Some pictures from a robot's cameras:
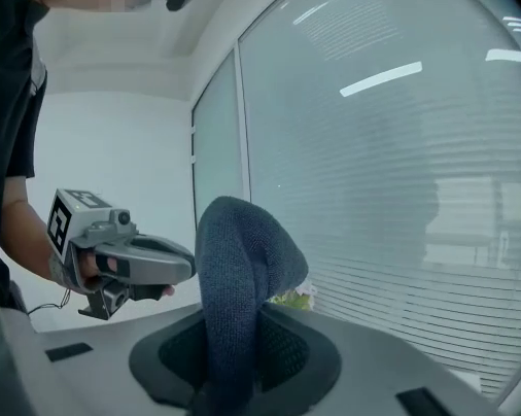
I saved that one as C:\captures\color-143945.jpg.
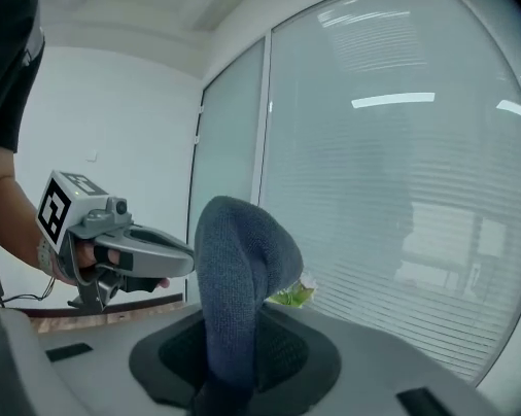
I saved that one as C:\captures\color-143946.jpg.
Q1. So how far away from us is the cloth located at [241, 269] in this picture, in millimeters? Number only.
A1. 79

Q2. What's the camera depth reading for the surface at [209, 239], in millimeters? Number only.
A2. 82

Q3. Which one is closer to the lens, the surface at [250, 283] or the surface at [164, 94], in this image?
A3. surface at [250, 283]

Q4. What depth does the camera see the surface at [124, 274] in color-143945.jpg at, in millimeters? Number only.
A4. 108

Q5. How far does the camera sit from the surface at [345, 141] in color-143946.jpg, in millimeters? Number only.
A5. 514

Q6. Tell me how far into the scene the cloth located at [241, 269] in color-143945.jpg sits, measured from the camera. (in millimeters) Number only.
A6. 80

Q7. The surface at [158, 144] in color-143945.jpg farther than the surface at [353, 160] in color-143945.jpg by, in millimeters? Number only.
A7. 883

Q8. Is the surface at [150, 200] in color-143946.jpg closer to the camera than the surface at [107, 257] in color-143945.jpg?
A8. No.

